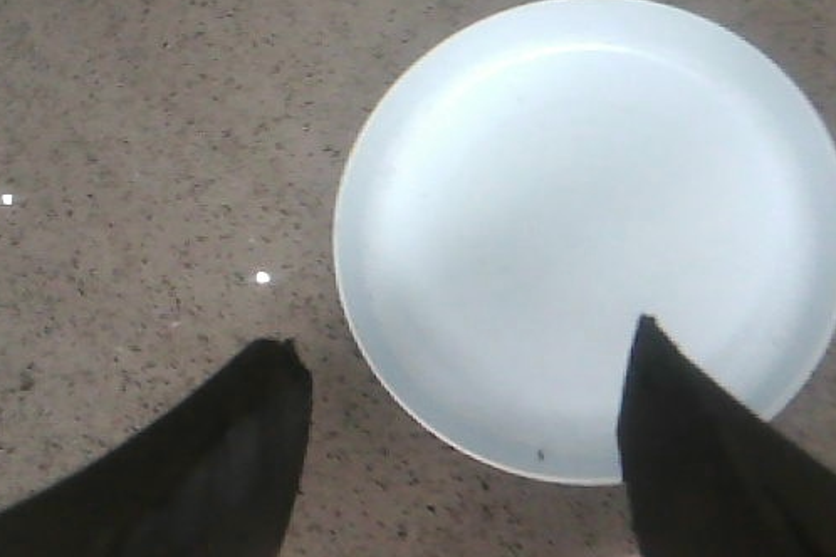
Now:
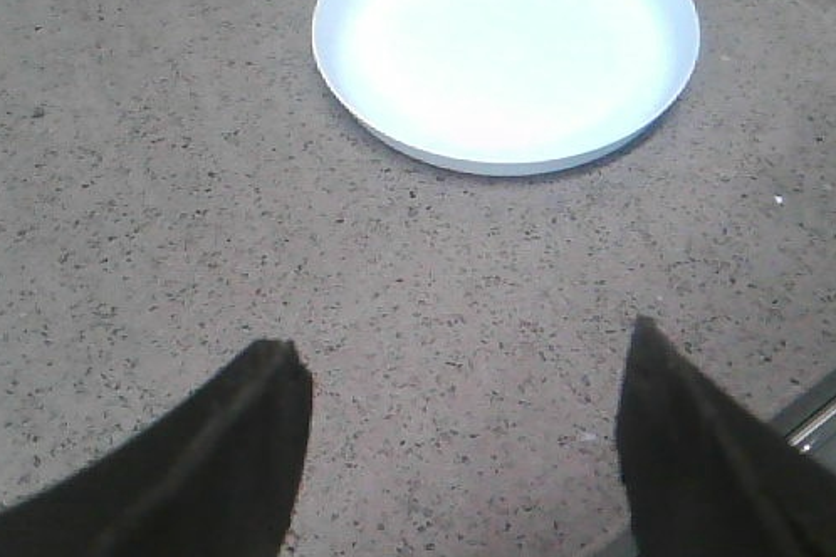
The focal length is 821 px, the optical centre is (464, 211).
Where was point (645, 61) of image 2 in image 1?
[770, 258]
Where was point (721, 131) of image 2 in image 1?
out of view
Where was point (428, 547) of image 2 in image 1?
out of view
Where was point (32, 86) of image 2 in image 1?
[13, 336]
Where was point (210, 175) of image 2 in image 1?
hidden
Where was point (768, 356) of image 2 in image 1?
out of view
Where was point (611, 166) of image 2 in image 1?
hidden
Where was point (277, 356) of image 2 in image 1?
on the gripper
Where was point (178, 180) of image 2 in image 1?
hidden
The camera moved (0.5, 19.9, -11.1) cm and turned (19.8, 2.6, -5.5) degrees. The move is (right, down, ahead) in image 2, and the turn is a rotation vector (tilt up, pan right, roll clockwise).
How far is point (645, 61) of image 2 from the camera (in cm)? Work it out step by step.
Match in image 1: (770, 258)
Lens distortion: small
Corrected for the turn = (770, 258) rotated by (-19.8, -2.6, 5.5) degrees = (733, 588)
Disparity in y = 588 - 61 = 527 px
Pixels from centre = 588 - 211 = 377 px
Depth = (focal length * move down - pixels from centre * move ahead) / disparity = (821 * 19.9 - 377 * (-11.1)) / 527 = (16337.9 - (-4184.7)) / 527 = 20522.6 / 527 = 38.9 cm
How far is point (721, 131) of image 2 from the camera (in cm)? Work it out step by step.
Match in image 1: out of view, so can't triangulate
Depth: about 37.0 cm
